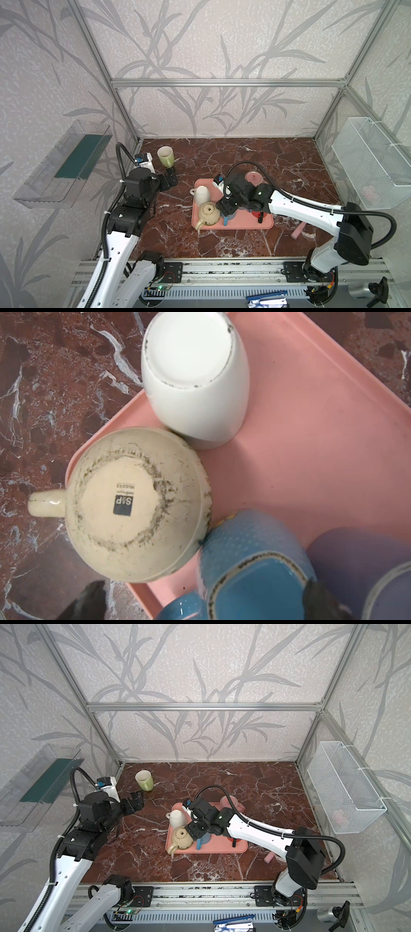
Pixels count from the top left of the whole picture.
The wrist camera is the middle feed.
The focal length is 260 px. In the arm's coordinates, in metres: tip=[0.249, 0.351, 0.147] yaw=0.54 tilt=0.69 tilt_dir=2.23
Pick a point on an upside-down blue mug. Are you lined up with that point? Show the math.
Upside-down blue mug: at (257, 596)
Spot straight below the gripper: (210, 570)
Gap right in the image ≈ 0.022 m
Gap up in the image ≈ -0.008 m
Image right, in the arm's axes = (cos(yaw), sin(yaw)) = (cos(0.54), sin(0.54)) = (0.858, 0.514)
Image up, in the arm's axes = (-sin(yaw), cos(yaw)) = (-0.514, 0.858)
Move = gap right · image right + gap up · image up = 0.022 · (0.858, 0.514) + (-0.008) · (-0.514, 0.858) = (0.023, 0.004) m
New position = tip + move = (0.249, 0.351) + (0.023, 0.004) = (0.272, 0.355) m
Length of the move = √(0.023² + 0.004²) = 0.023 m
Lined up (within 0.02 m)? 0.023 ≥ 0.02, so no
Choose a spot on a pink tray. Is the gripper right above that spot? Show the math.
Pink tray: at (319, 414)
Spot straight below the gripper: (210, 570)
Gap right in the image ≈ 0.092 m
Gap up in the image ≈ 0.108 m
Image right, in the arm's axes = (cos(yaw), sin(yaw)) = (cos(0.54), sin(0.54)) = (0.858, 0.514)
Image up, in the arm's axes = (-sin(yaw), cos(yaw)) = (-0.514, 0.858)
Move = gap right · image right + gap up · image up = 0.092 · (0.858, 0.514) + 0.108 · (-0.514, 0.858) = (0.023, 0.140) m
New position = tip + move = (0.249, 0.351) + (0.023, 0.140) = (0.272, 0.491) m
Length of the move = √(0.023² + 0.140²) = 0.142 m
Lined up (within 0.02 m)? 0.142 ≥ 0.02, so no
